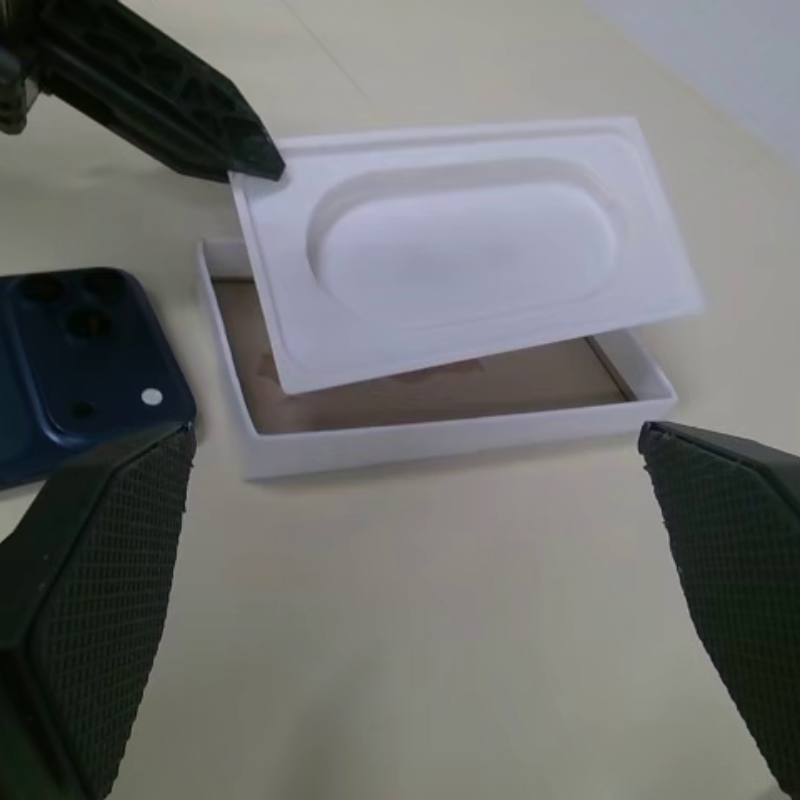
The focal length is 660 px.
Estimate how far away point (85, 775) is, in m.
0.06
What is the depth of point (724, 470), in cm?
7.9
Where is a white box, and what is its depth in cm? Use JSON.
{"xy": [315, 450], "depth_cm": 19.4}
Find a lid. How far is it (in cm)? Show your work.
Pixel: (409, 250)
Endpoints: (444, 128), (489, 354)
Size in the image = √((489 − 444)² + (354 − 128)²) = 230 px
Physical size ≈ 7.7 cm
Distance from the camera = focal length × physical size / size in the image = 660 × 7.7 / 230 = 22.1 cm
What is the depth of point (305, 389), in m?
0.19
